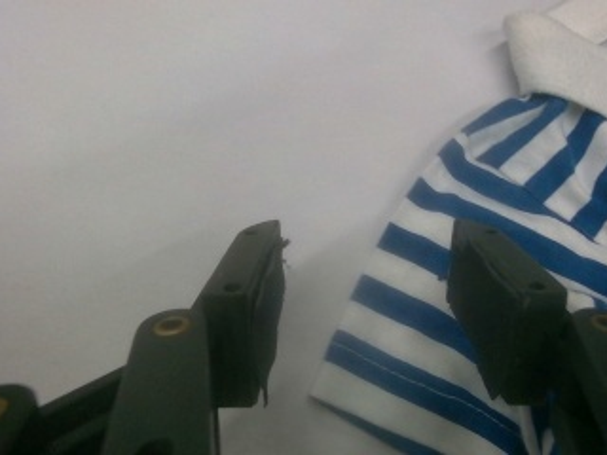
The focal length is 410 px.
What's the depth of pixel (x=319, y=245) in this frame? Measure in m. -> 0.132 m, roughly.
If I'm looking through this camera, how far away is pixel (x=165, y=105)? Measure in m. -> 0.155 m or so.
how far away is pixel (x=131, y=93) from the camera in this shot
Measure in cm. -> Maybe 15.7 cm.
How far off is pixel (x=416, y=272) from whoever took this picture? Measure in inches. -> The camera is 5.0 in from pixel (x=416, y=272).
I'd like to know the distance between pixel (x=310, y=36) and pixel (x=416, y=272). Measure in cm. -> Just about 11.1 cm.
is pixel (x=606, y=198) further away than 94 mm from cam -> yes
